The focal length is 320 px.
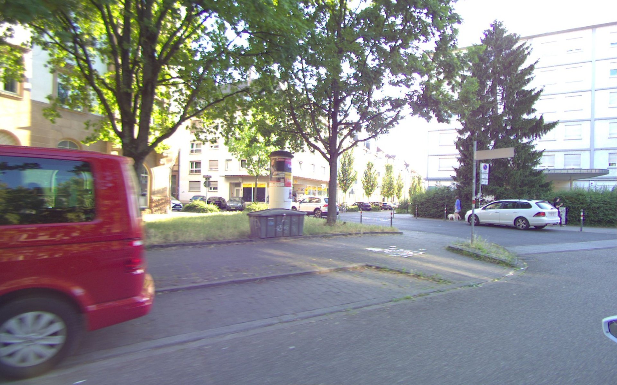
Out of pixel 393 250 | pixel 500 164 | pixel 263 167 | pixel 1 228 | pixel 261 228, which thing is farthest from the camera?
pixel 263 167

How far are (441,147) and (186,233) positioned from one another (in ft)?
116

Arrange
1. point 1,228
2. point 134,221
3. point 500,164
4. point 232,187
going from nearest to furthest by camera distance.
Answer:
1. point 1,228
2. point 134,221
3. point 500,164
4. point 232,187

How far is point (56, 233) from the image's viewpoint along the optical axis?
273 cm

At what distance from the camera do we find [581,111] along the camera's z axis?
32.6 meters

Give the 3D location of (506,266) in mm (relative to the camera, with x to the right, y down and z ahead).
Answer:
(4547, 1607, 7352)

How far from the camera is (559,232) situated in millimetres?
13886

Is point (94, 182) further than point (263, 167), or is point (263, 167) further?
point (263, 167)

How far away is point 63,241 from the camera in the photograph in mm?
2777

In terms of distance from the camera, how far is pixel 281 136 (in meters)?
17.8

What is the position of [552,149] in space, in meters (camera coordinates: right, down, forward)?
(25.64, -4.65, 33.58)

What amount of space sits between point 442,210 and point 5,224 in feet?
83.0

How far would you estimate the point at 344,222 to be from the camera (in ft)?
42.5

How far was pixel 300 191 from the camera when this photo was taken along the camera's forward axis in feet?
140

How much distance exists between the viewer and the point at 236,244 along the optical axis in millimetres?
8672

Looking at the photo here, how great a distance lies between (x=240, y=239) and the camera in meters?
9.19

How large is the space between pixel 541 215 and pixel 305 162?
30.9m

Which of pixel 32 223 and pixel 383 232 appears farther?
pixel 383 232

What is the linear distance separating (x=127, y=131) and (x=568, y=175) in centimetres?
3742

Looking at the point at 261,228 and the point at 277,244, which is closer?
the point at 277,244

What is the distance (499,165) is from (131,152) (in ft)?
74.2

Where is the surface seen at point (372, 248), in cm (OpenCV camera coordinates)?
(170, 142, 867)

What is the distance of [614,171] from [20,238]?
1713 inches
